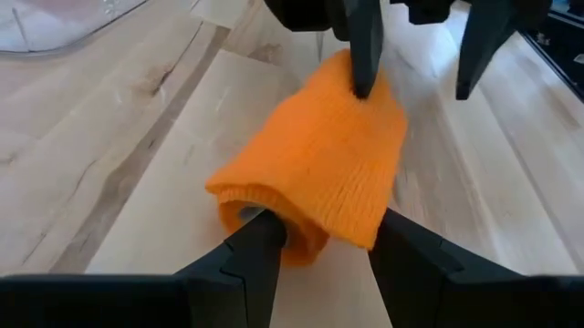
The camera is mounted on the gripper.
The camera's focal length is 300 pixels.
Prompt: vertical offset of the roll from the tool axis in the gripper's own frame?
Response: up 2.3 centimetres

